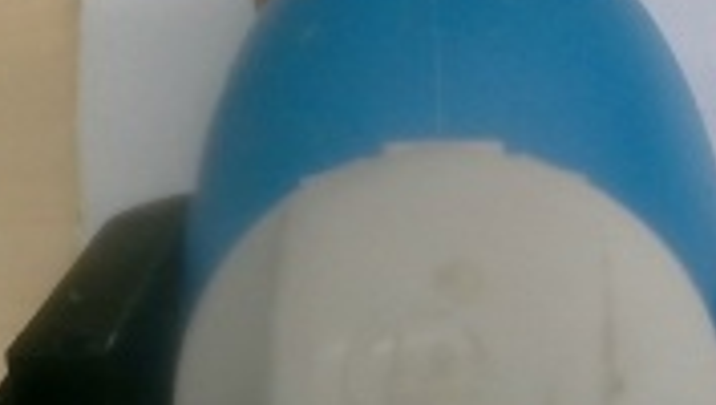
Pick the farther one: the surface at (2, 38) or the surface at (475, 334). The farther one is the surface at (2, 38).
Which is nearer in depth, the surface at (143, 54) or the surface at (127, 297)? The surface at (127, 297) is closer.
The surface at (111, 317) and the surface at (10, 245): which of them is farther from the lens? Looks like the surface at (10, 245).
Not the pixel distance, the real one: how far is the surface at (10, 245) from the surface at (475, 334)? I'd say 40.7 cm.
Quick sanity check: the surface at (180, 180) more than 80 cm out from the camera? Nope.
